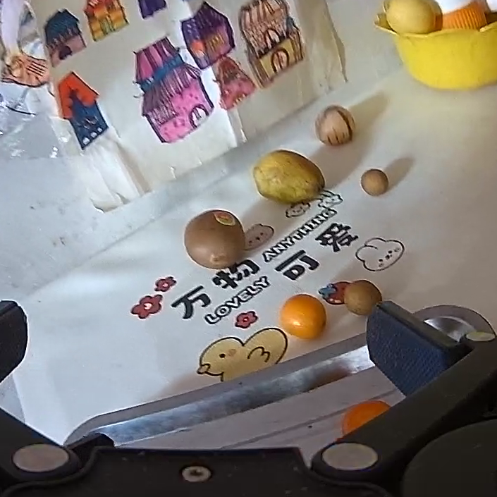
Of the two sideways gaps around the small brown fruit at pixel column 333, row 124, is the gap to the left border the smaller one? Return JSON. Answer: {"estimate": "no"}
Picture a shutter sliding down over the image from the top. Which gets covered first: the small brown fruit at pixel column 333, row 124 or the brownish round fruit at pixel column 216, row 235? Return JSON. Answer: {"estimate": "the small brown fruit"}
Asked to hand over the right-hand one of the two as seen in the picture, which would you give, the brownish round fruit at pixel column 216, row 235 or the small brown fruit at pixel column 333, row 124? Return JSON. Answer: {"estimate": "the small brown fruit"}
